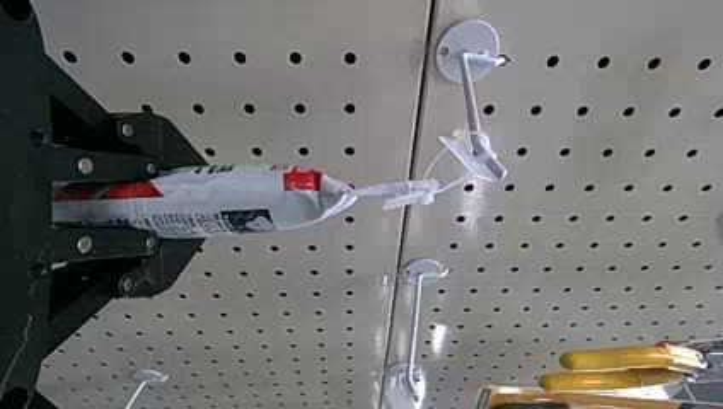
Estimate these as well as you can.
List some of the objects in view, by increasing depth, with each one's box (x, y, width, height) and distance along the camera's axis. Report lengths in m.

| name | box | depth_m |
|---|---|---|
| white metal hook | [437, 19, 73, 160] | 0.192 |
| white metal hook | [402, 259, 48, 143] | 0.306 |
| white metal hook | [124, 370, 45, 39] | 0.410 |

